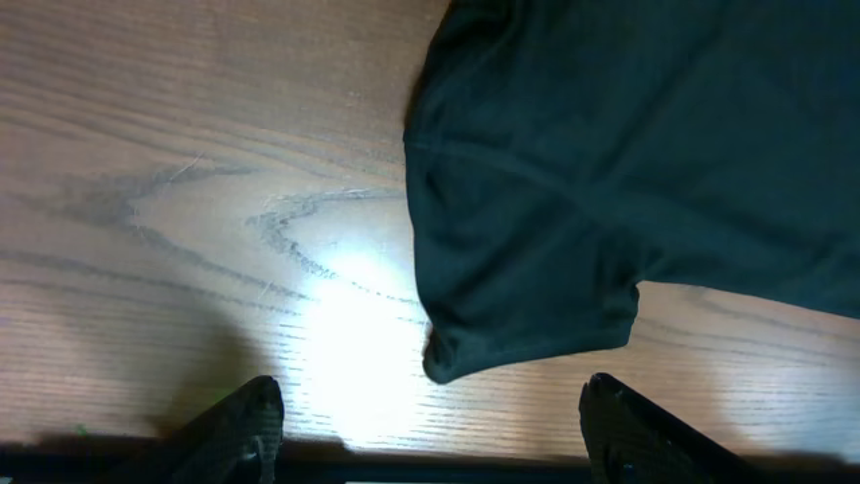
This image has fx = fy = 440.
side offset from the jaws to the dark fabric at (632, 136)	Right: 5 in.
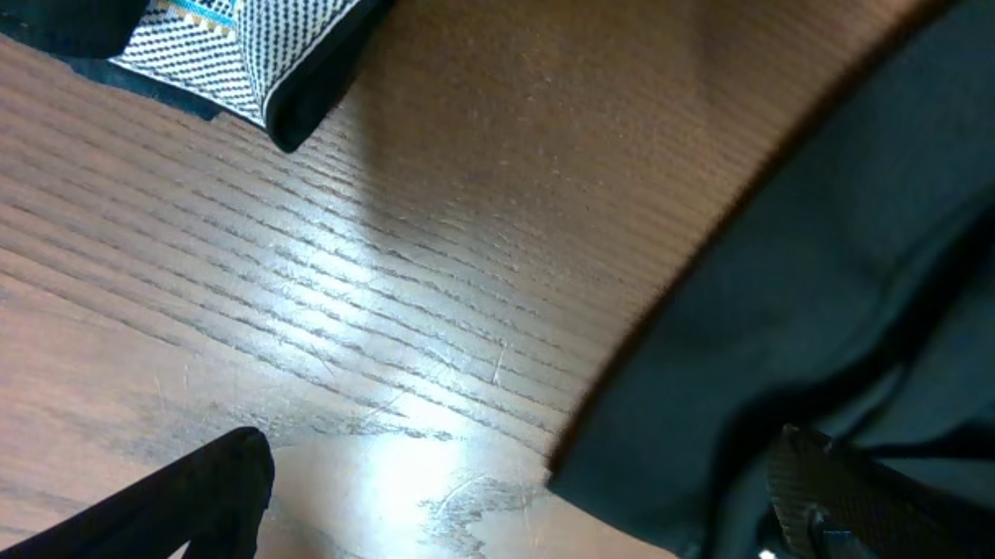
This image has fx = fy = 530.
side offset from the jaws to the dark fabric at (847, 324)	Right: 4 in.
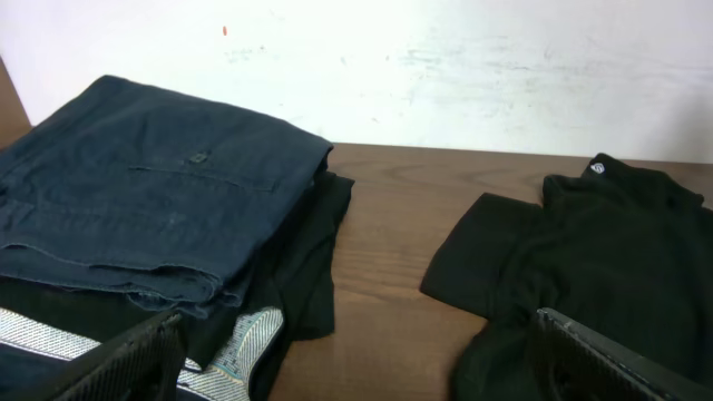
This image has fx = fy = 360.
side offset from the jaws to the dark-blue garment at (157, 178)	Left: 6 in.
